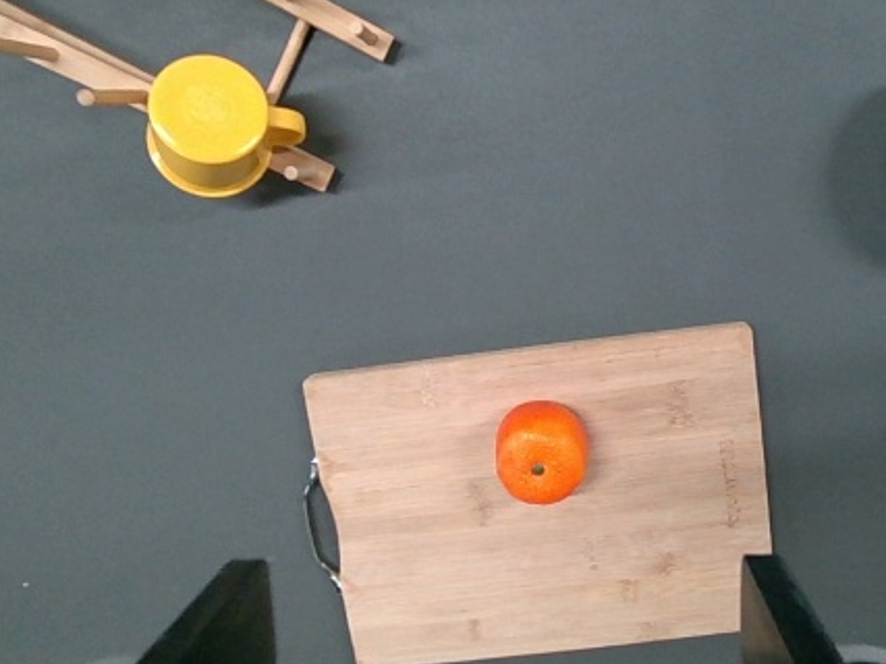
Camera distance of the orange, in meters? Reply in plain English.
Answer:
About 0.54 metres from the camera.
pointing line of jaws within 0.02 metres of the orange
Answer:
no
